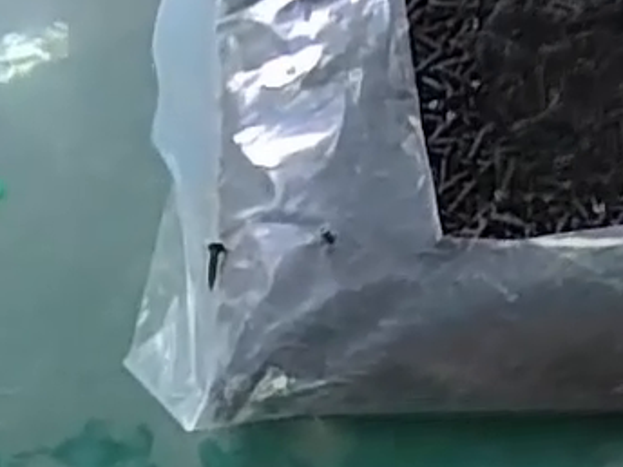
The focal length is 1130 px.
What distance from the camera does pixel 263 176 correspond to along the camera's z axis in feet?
1.153

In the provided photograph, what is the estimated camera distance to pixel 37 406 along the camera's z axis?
1.085 ft

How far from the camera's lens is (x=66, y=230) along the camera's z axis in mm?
368

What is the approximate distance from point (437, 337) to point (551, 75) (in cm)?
10.1

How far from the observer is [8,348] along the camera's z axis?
13.48 inches

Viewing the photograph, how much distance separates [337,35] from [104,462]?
0.156 m

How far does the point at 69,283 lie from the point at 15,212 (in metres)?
0.034

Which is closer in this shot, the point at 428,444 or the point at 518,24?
the point at 428,444

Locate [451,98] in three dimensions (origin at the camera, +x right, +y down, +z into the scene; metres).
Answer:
(0.044, -0.042, 0.356)

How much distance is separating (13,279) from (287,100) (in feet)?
0.339

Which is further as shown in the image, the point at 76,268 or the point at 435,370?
the point at 76,268

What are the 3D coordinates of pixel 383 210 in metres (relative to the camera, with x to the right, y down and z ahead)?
(0.021, -0.006, 0.332)

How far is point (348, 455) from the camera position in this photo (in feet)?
1.053

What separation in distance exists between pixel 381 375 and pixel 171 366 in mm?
59

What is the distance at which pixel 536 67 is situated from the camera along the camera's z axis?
366 millimetres

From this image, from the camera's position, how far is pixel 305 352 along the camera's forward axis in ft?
1.034

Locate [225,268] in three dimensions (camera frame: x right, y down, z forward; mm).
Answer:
(-26, 11, 337)

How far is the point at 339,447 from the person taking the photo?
12.67 inches

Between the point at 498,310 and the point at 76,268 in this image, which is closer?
the point at 498,310

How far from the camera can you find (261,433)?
322 millimetres

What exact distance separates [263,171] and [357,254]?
0.046m
